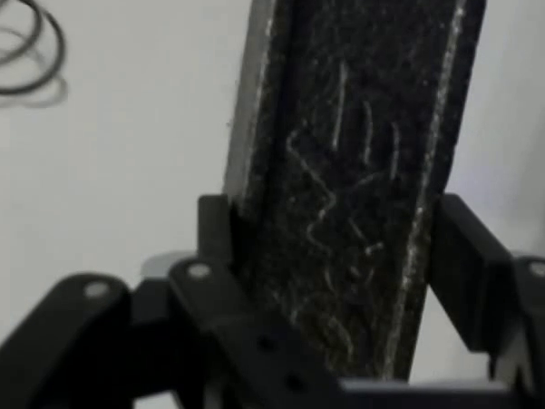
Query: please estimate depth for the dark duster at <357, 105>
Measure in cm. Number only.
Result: 15.8
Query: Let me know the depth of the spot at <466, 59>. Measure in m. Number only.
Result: 0.161
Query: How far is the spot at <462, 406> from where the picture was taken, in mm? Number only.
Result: 97
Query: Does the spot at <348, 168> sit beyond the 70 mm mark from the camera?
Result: Yes.
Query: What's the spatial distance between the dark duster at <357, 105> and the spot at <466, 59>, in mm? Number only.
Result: 28
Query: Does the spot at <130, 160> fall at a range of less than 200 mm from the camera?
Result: No.
